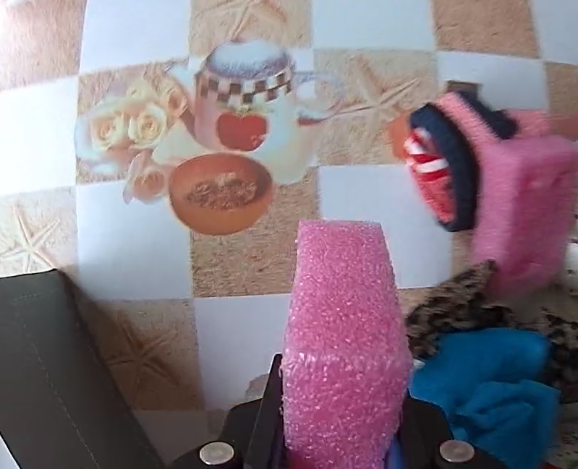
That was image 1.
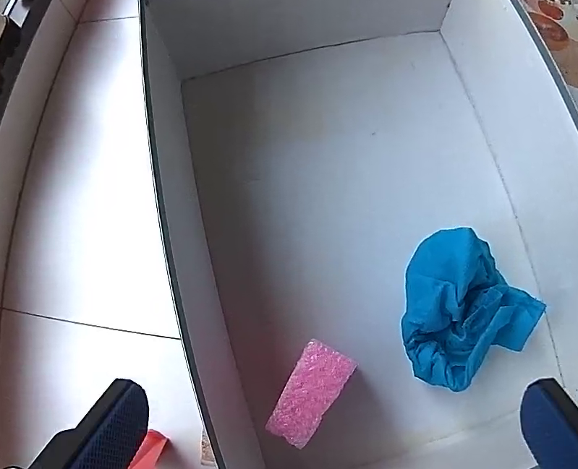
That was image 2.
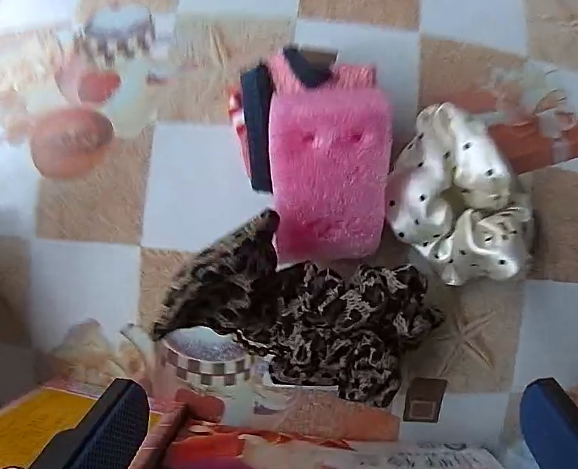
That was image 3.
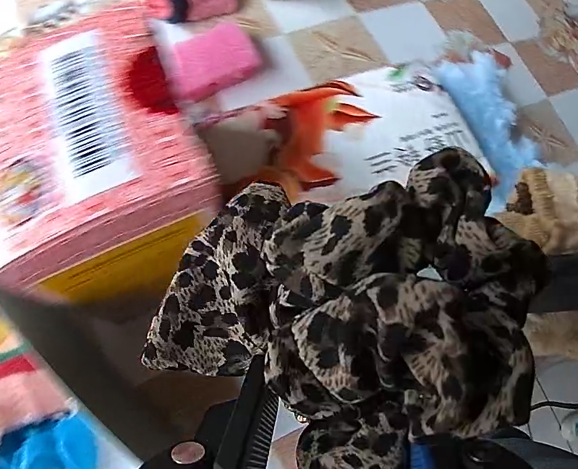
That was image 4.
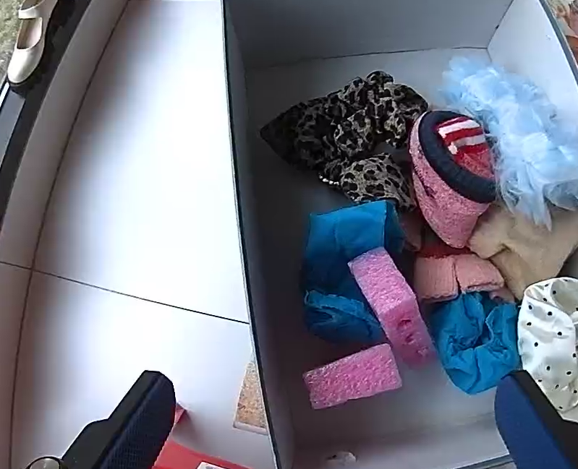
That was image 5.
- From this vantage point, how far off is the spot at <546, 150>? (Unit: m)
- about 0.194 metres
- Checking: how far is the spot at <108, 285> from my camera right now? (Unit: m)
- about 0.878 metres
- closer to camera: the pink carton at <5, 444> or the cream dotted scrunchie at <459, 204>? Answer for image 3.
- the pink carton
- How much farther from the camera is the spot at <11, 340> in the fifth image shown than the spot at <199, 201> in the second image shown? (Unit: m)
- 0.557 metres
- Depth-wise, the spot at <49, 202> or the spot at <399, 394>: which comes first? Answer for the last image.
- the spot at <399, 394>
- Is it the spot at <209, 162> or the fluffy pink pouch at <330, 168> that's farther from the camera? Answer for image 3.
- the spot at <209, 162>
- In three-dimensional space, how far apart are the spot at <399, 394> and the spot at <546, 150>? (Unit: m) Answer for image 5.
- about 0.176 metres
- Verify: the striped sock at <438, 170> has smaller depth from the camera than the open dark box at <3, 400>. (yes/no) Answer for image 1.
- no
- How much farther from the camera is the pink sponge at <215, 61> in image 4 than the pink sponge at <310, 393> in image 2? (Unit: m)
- 0.100 metres
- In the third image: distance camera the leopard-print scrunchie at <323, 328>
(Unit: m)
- about 0.168 metres
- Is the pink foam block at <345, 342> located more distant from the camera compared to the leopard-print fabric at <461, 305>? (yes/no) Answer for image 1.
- no
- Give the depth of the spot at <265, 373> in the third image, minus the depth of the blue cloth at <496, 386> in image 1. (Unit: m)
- 0.044 metres
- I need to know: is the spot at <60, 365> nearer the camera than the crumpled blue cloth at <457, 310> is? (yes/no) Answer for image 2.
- no
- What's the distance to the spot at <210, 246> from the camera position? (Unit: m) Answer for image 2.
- about 0.273 metres
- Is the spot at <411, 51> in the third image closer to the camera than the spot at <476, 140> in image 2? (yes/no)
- yes
